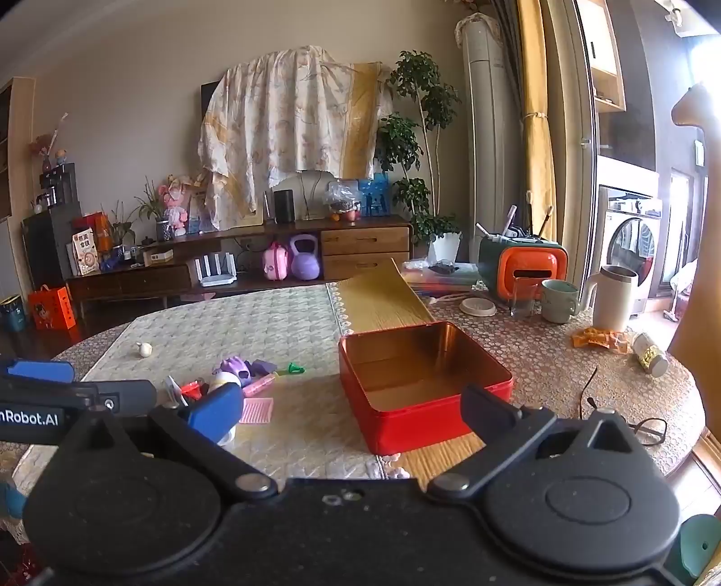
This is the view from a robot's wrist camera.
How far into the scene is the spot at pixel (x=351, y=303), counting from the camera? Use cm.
Approx. 76.1 cm
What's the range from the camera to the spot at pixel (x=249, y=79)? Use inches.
Approx. 65.8 in
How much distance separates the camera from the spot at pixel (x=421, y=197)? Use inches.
Approx. 75.7 in
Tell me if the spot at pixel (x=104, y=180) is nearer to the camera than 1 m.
No
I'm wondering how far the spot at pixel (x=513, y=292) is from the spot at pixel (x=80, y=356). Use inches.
Approx. 38.2 in
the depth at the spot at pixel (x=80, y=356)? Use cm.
Approx. 56.1 cm
